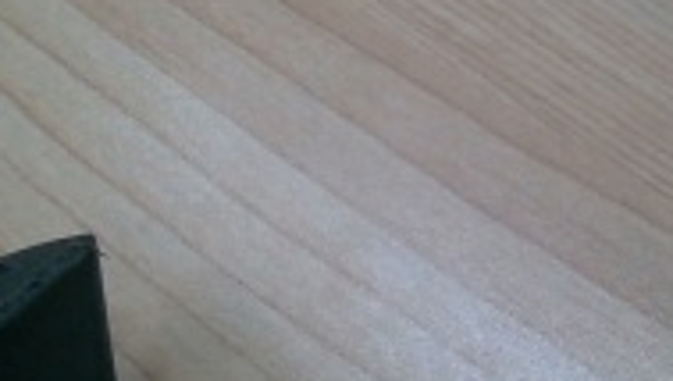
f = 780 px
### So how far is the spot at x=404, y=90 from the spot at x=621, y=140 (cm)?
3.4 centimetres

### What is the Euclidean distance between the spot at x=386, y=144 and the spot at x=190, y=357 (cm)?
4.1 centimetres

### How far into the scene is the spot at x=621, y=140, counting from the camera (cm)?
11.2 centimetres

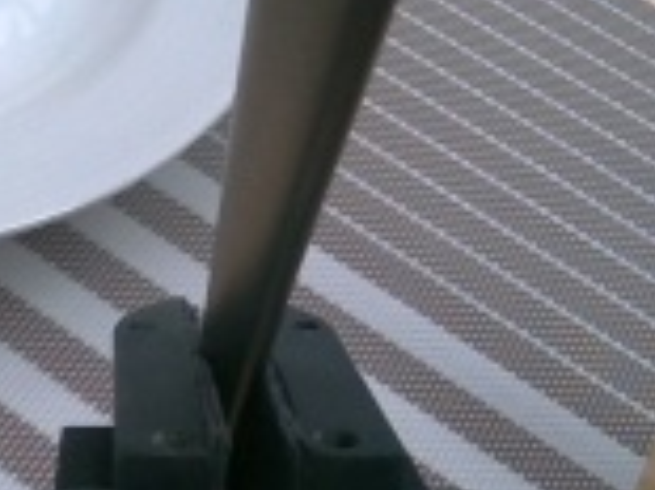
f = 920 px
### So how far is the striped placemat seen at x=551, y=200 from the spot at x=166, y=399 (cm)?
19.9 centimetres

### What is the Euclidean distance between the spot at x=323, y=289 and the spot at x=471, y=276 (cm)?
4.0 centimetres

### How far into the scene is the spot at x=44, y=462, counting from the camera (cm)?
18.1 centimetres

